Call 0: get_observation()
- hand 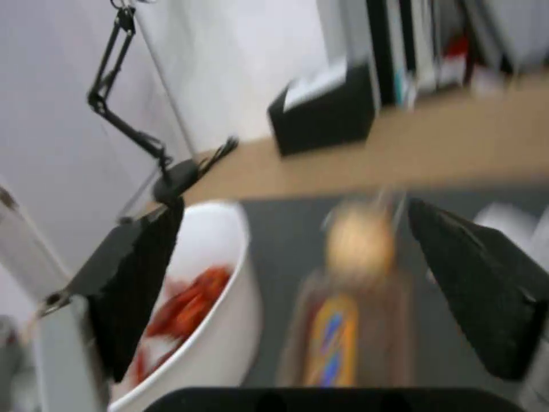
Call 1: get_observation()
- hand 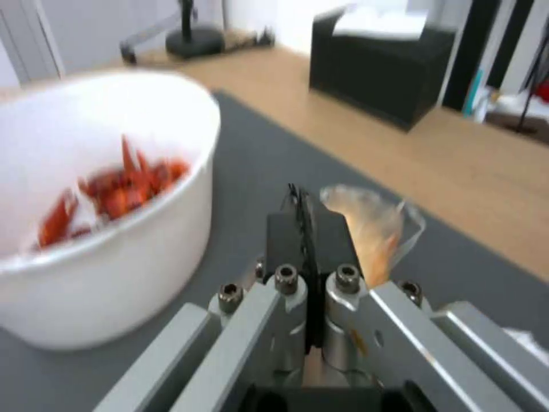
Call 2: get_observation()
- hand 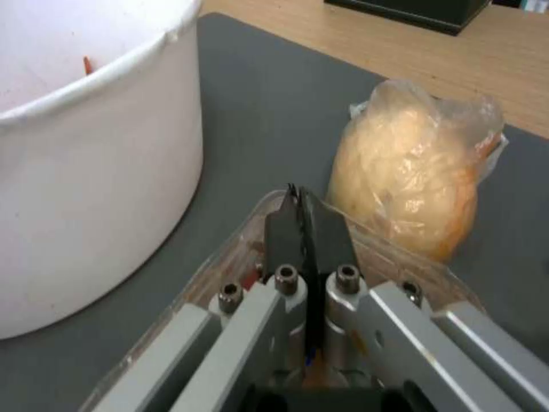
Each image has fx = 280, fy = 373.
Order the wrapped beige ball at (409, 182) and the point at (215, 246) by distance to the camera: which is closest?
The wrapped beige ball at (409, 182)

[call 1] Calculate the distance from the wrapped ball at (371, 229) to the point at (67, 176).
Approx. 0.319 m

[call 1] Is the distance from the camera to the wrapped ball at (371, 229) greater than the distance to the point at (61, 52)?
Nope

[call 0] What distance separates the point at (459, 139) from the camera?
Approx. 0.437 m

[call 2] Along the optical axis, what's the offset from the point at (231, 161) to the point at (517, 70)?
Approx. 0.053 m

